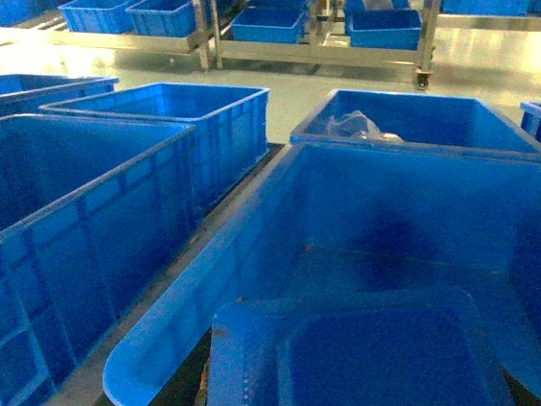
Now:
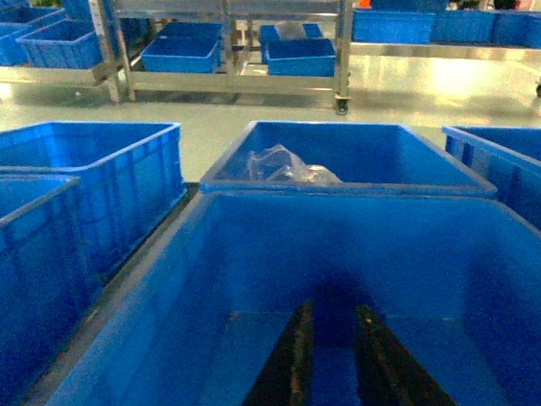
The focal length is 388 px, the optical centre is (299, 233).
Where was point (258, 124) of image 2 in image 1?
[339, 92]
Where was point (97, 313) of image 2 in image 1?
[198, 236]
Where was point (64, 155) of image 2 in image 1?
[170, 112]
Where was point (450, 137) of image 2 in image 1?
[527, 113]
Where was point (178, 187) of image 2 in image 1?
[263, 146]
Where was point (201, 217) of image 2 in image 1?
[293, 159]
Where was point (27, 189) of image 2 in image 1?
[156, 133]
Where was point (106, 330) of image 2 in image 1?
[235, 217]
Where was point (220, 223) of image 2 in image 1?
[305, 168]
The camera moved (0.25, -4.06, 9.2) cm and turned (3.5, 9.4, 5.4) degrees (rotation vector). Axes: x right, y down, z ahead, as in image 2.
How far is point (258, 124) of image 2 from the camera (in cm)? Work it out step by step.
Match in image 1: (339, 92)
Lens distortion: small
Corrected for the turn = (339, 92) rotated by (-3.5, -9.4, -5.4) degrees = (263, 118)
Disparity in y = 118 − 124 = -6 px, too small to triangulate
Depth by eye ≈ 85.5 cm
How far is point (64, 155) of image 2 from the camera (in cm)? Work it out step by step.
Match in image 1: (170, 112)
Lens distortion: small
Corrected for the turn = (170, 112) rotated by (-3.5, -9.4, -5.4) degrees = (87, 146)
Disparity in x = 87 − 64 = 23 px
Pixels from centre = 87 − 299 = -212 px
Depth = (focal length × move right − pixels from centre × move ahead) / disparity = (388 × 0.25 − (-212) × 9.2) / 23 = (97 − (-1950.4)) / 23 = 2047.4 / 23 = 89.0 cm
